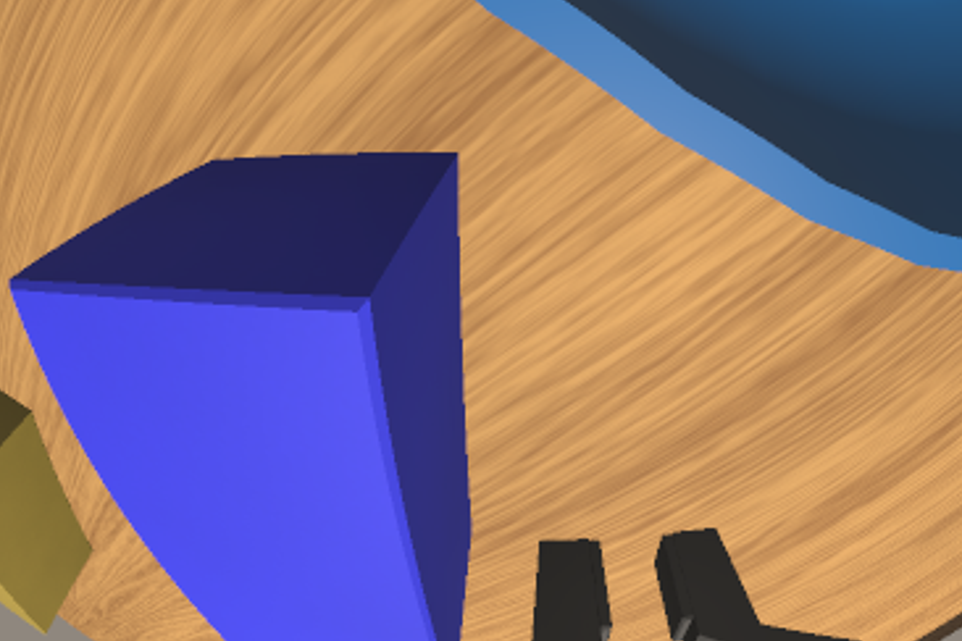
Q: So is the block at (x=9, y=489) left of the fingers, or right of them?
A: left
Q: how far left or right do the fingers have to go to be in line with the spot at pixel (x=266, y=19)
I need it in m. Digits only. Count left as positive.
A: 0.060
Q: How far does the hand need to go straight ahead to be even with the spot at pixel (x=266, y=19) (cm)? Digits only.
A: 2.0
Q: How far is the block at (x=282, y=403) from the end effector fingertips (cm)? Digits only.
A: 7.5
